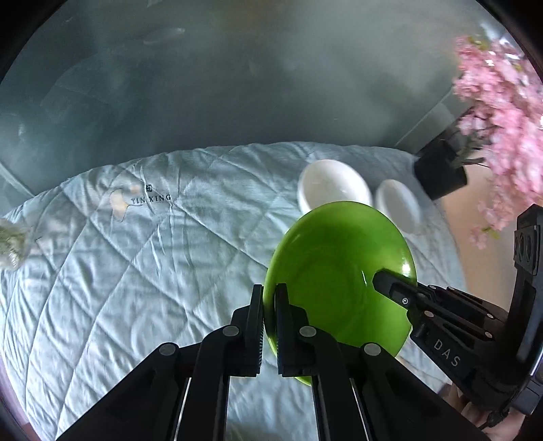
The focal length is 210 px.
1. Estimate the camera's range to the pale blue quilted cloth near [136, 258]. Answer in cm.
Close to 21.6 centimetres.
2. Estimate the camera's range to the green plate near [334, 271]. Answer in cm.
Close to 16.8 centimetres.
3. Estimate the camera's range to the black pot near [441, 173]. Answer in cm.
Close to 34.5 centimetres.
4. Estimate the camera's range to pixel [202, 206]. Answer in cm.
Close to 24.5 centimetres.
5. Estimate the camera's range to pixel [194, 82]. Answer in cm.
Close to 28.0 centimetres.
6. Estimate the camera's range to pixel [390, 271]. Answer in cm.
Close to 14.9 centimetres.
